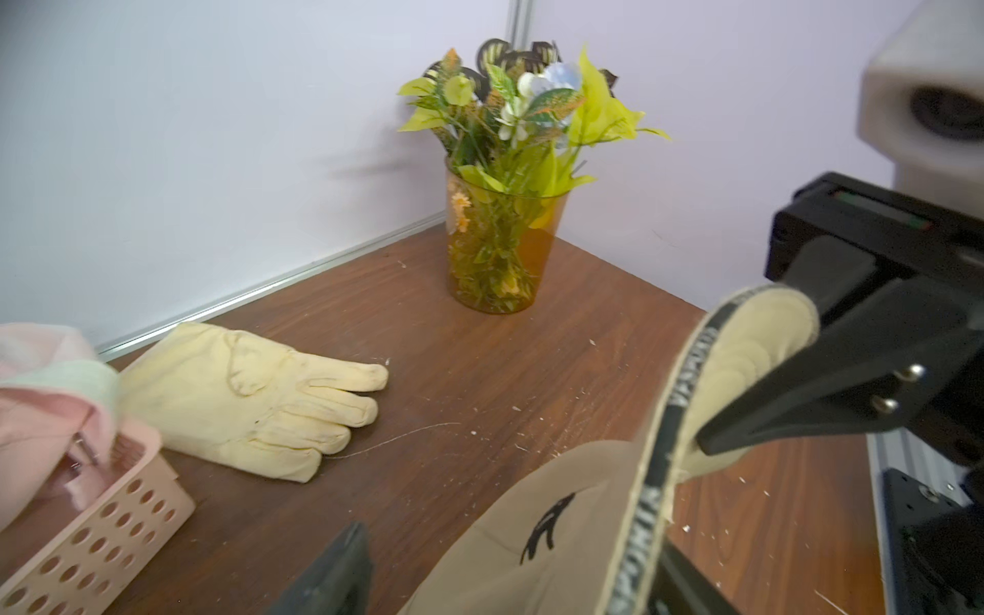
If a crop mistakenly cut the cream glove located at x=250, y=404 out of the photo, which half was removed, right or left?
Left
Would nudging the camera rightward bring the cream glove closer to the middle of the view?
No
